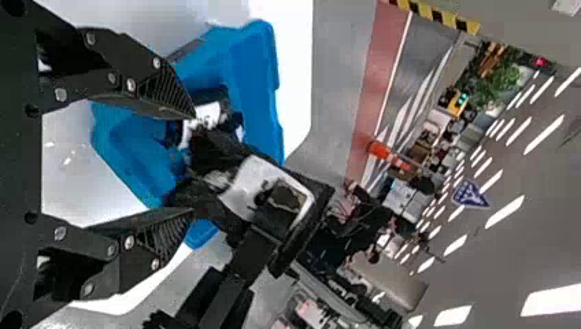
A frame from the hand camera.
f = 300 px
Give the depth of point (530, 166) relative to the camera. Give it in metres.
Answer: 5.33 m
Compute the depth difference, point (476, 124) minus point (455, 295). Give it in metres.
Answer: 4.92 m
Tell me the distance between point (476, 124) and point (530, 166). Give it in metres.
Answer: 4.90 m
between point (474, 229) and point (70, 184) which is further from camera
Answer: point (474, 229)
Estimate the distance between the camera and point (561, 103). Give it in metres.
Answer: 6.00 m
Report the depth value at point (488, 104). Give it in metres.
Answer: 9.43 m
